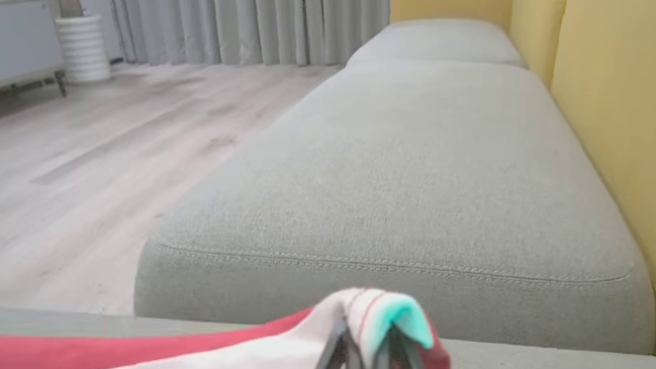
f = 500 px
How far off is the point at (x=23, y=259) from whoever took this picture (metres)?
1.236

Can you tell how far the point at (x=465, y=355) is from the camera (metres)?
0.308

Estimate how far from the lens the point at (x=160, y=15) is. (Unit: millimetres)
3792

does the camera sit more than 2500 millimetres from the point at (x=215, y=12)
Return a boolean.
true

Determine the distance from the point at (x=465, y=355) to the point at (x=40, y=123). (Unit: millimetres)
2569

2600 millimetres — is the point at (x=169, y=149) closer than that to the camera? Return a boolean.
true

